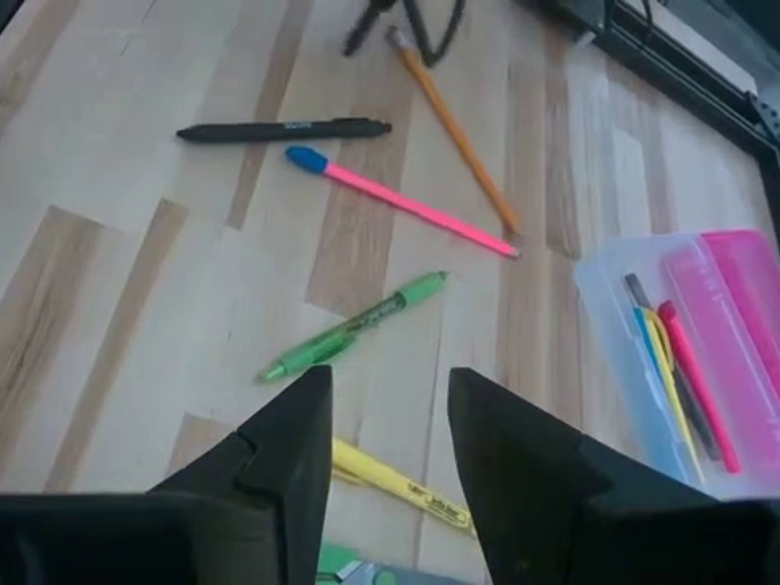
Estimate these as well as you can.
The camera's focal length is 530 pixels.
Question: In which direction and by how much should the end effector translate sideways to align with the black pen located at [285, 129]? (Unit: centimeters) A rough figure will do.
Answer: left: 4 centimeters

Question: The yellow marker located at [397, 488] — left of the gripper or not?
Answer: nope

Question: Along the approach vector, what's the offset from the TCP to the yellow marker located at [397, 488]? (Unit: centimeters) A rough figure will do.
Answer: about 12 centimeters

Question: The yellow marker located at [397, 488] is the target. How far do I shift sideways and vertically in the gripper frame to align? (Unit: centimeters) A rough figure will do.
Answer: right: 2 centimeters; down: 13 centimeters

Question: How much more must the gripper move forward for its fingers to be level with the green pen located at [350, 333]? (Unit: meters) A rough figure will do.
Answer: about 0.17 meters

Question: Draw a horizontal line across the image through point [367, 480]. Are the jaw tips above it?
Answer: yep

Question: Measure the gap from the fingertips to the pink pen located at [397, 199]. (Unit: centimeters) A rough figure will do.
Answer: about 24 centimeters

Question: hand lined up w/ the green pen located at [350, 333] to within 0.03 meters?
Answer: nope

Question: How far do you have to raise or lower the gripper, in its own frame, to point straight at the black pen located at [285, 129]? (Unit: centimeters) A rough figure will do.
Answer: up: 4 centimeters

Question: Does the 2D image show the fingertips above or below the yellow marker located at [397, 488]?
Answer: above

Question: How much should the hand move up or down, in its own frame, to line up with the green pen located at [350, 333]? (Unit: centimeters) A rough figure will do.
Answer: down: 6 centimeters

